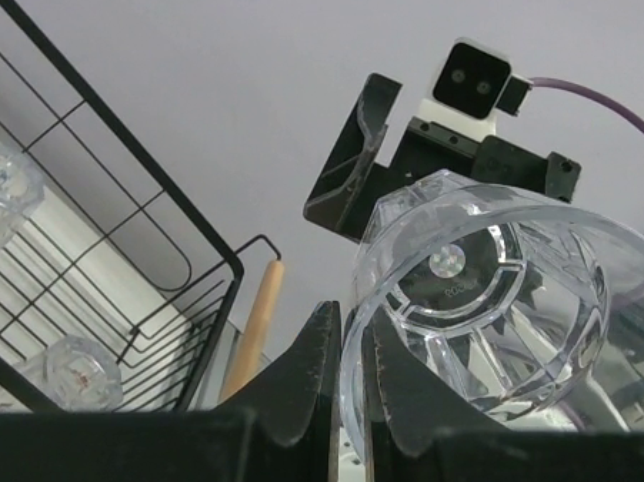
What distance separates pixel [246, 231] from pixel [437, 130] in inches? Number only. 17.5
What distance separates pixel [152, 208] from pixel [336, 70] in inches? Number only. 10.7
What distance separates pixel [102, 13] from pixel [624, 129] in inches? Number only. 25.1
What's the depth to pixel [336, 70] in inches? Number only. 25.9
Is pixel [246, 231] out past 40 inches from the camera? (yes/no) No.
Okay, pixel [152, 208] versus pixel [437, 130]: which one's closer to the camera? pixel [437, 130]
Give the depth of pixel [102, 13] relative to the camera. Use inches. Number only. 25.3
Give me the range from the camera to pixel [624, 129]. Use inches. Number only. 26.4
